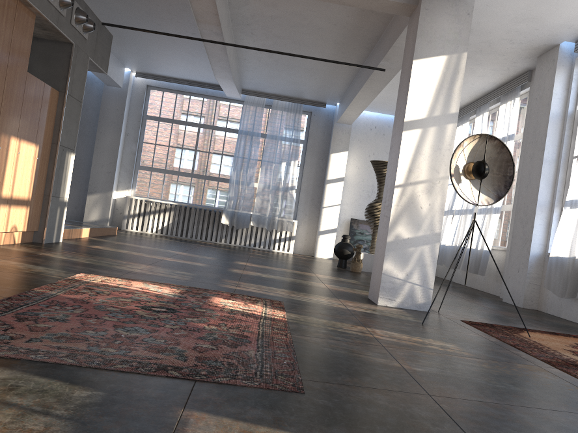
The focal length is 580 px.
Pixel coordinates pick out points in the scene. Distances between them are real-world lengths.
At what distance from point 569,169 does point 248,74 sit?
7428mm

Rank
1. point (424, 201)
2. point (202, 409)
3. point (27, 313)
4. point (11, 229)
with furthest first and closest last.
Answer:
point (11, 229) → point (424, 201) → point (27, 313) → point (202, 409)

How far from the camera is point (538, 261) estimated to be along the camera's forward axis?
8.40 metres

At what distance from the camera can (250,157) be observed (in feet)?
48.8

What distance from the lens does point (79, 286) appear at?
453 cm

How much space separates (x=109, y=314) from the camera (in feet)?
11.8

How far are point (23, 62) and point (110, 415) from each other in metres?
5.85

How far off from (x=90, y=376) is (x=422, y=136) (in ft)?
15.5

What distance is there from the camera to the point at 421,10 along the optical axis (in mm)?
6243

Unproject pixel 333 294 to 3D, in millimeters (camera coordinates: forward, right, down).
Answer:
(6579, 513, 899)

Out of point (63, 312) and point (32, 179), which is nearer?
point (63, 312)

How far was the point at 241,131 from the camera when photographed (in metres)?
14.8

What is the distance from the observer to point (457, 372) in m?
3.36

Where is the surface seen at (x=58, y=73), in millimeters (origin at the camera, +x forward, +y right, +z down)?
(7893, -3080, -1922)

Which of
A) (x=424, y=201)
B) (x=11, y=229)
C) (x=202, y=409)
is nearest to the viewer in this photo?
(x=202, y=409)

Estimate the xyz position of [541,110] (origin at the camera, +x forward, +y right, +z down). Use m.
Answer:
(8.73, 3.88, -1.64)

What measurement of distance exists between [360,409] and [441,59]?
482 centimetres

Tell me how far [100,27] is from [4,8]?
9.36 ft

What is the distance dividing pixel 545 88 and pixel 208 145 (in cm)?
869

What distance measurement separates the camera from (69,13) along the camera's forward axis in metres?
7.57

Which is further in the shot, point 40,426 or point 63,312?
point 63,312

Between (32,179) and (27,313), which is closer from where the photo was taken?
(27,313)

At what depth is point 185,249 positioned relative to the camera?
1071 centimetres
